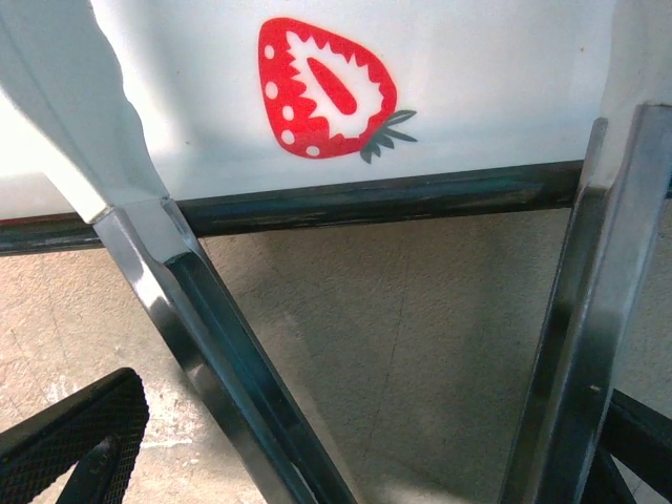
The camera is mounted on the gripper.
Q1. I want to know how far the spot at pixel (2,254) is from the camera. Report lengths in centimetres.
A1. 10

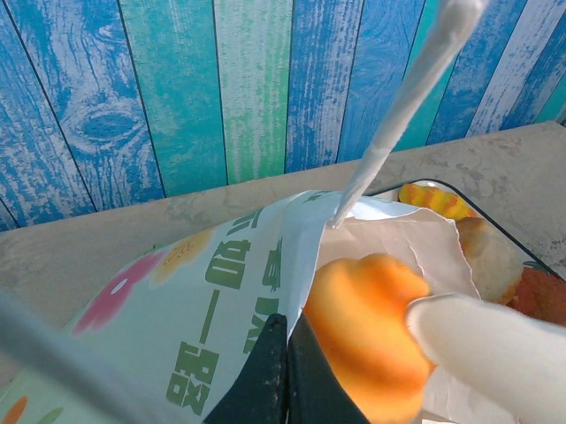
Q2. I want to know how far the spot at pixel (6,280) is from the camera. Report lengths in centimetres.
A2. 38

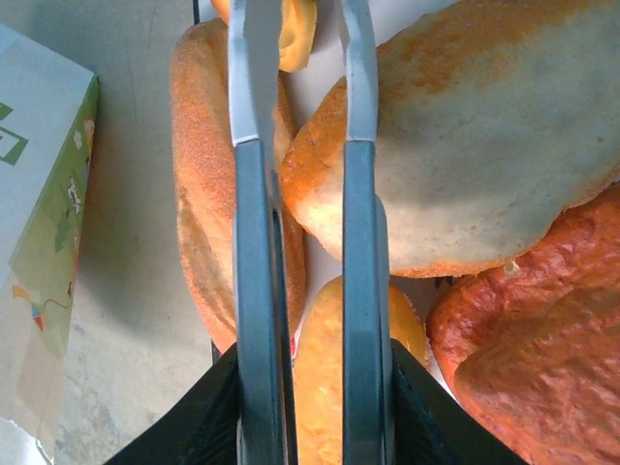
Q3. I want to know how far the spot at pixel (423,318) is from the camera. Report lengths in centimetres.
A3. 19

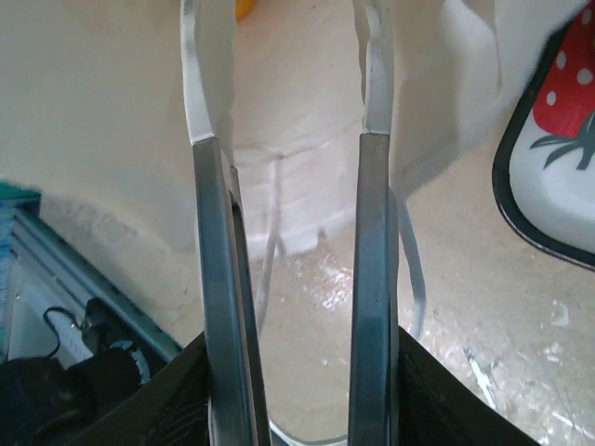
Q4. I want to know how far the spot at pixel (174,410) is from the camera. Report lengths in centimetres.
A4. 6

